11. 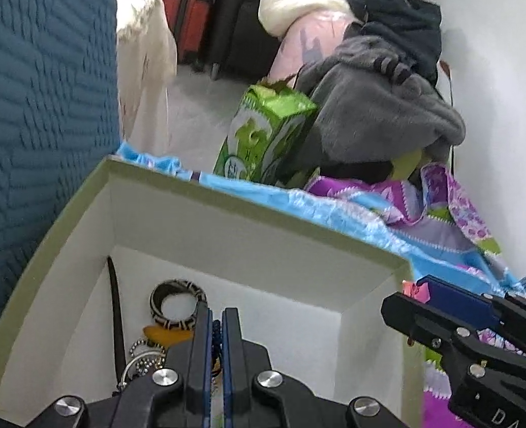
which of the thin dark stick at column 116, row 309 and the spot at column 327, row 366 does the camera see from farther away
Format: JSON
{"estimate": "spot at column 327, row 366"}
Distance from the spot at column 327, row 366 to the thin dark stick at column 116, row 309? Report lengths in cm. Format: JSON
{"estimate_cm": 19.5}
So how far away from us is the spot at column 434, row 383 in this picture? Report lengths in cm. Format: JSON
{"estimate_cm": 29.2}
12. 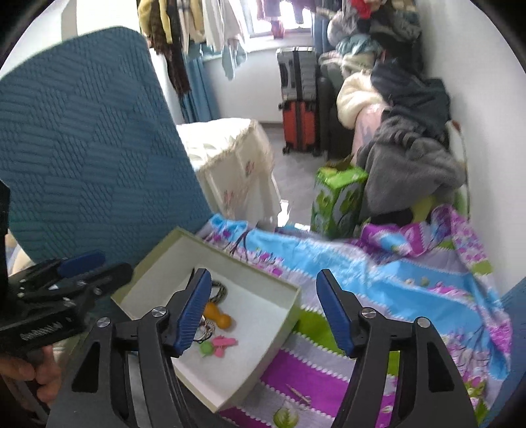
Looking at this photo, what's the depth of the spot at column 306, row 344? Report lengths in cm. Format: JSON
{"estimate_cm": 25.8}
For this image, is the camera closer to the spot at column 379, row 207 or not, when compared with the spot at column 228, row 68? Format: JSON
{"estimate": true}
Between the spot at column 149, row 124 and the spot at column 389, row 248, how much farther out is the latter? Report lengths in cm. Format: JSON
{"estimate_cm": 20.5}
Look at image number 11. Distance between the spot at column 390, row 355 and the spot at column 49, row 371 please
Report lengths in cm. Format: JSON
{"estimate_cm": 25.0}
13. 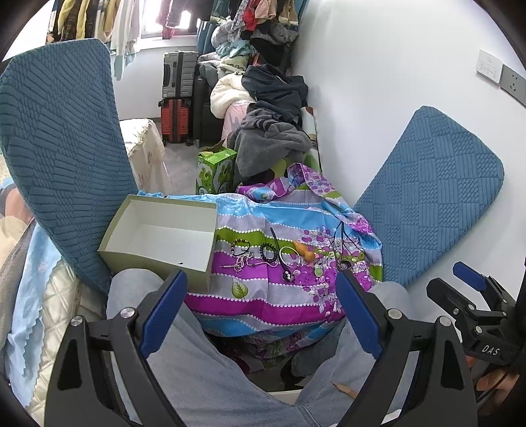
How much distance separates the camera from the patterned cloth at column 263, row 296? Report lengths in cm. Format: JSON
{"estimate_cm": 41.9}
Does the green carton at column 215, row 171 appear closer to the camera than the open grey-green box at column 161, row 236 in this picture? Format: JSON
{"estimate": false}
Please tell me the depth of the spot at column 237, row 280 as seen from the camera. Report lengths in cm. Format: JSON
{"estimate_cm": 44.4}
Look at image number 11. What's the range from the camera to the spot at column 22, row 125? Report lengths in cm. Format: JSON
{"estimate_cm": 13.2}
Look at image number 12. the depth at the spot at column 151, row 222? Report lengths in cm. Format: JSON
{"estimate_cm": 32.9}
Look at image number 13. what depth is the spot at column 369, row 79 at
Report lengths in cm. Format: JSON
{"estimate_cm": 59.9}
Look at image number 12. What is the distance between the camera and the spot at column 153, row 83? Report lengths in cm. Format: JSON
{"estimate_cm": 26.1}
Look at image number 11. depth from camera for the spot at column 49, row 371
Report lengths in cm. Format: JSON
{"estimate_cm": 16.0}
